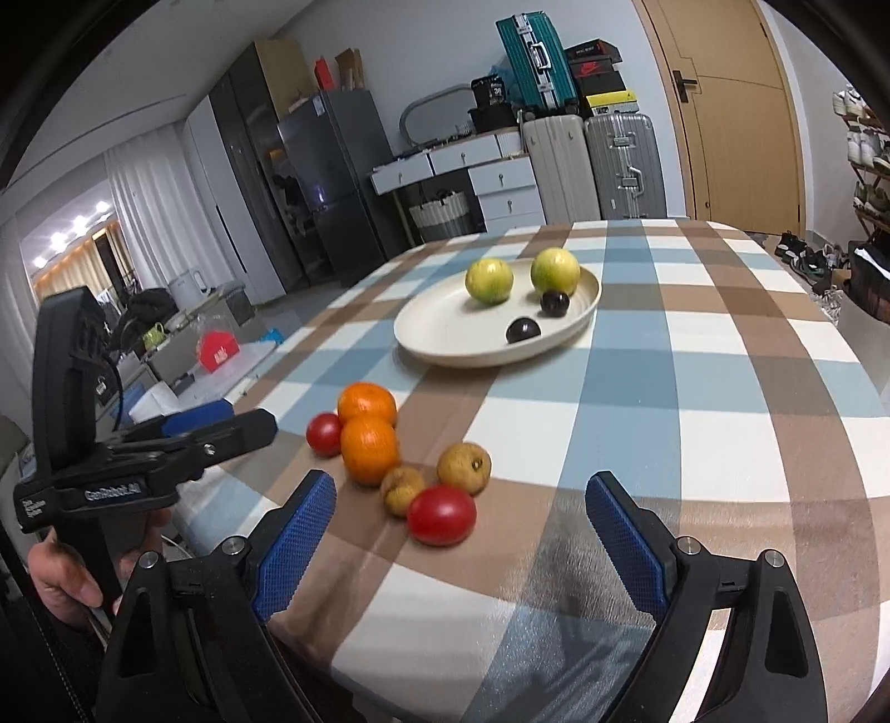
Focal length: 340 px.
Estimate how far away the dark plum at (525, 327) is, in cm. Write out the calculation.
Real span: about 2.6 cm
Edge pixels: (506, 334), (537, 323)
Span in pixels = sqrt((537 - 506)^2 + (334 - 323)^2) = 33 px
Depth = focal length * real span / span in pixels = 340 * 2.6 / 33 = 26.8 cm
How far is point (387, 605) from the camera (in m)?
0.135
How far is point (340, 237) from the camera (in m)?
2.131
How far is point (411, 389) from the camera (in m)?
0.276
